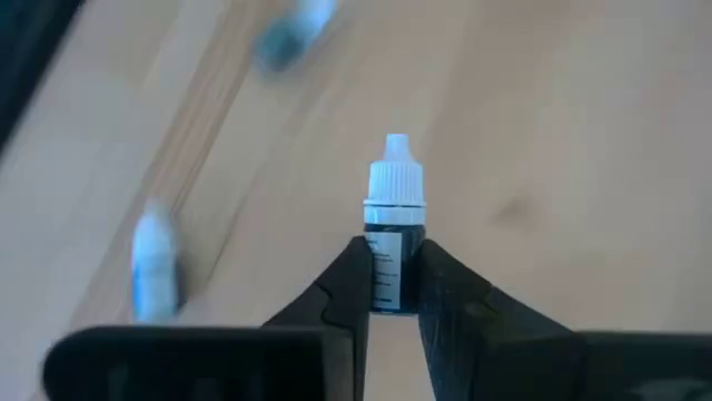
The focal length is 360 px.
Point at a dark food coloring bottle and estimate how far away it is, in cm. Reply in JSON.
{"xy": [394, 204], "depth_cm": 9.8}
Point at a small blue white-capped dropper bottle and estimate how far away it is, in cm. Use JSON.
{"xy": [154, 250], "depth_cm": 15.8}
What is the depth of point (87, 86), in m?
0.18
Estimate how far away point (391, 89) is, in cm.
18.1
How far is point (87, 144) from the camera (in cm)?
17.9
